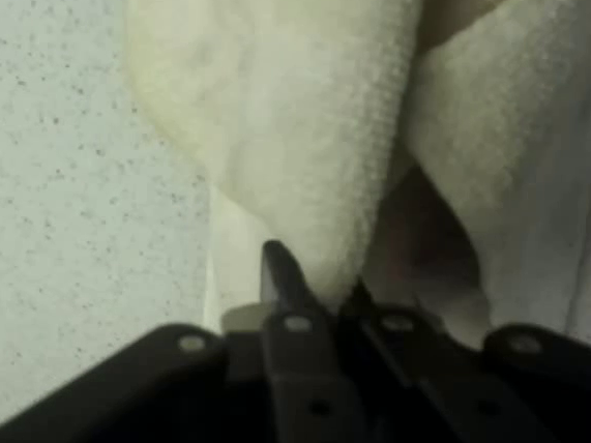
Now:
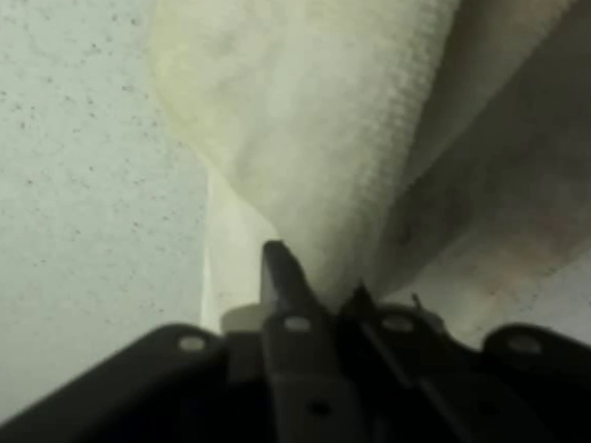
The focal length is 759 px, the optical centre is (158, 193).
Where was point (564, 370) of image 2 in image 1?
on the gripper
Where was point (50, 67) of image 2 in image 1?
[12, 189]
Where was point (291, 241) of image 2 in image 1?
moved
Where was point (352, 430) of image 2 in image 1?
on the gripper
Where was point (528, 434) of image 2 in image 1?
on the gripper
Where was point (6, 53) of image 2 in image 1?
out of view
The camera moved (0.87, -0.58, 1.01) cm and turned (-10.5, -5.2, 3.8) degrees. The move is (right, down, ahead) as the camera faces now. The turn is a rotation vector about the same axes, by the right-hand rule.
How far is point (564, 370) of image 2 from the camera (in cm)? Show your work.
In image 1: it moves with the camera, so can't triangulate
Depth by eye ~ 11.3 cm
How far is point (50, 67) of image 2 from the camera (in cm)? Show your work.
In image 1: (12, 189)
Lens distortion: small
With the camera's turn undone = (12, 189) rotated by (10.5, 5.2, -3.8) degrees = (76, 57)
Disparity in x = 76 - 50 = 26 px
Pixels from centre = 76 - 158 = -82 px
Depth = (focal length * move right - pixels from centre * move ahead) / disparity = (759 * 0.87 - (-82) * 1.01) / 26 = (660.33 - (-82.82)) / 26 = 743.15 / 26 = 28.6 cm
